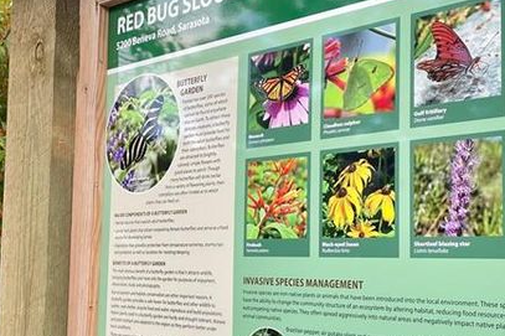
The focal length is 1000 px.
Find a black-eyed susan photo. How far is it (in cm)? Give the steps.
Pixel: (359, 194)
Edge pixels: (356, 237), (362, 150)
Apparent span = √((362 - 356)² + (237 - 150)²) = 87 px
Real span ≈ 13.5 cm
Depth = focal length · real span / apparent span = 1000 · 13.5 / 87 = 155.2 cm
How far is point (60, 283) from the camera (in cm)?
206.7
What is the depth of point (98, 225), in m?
2.04
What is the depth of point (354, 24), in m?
1.60
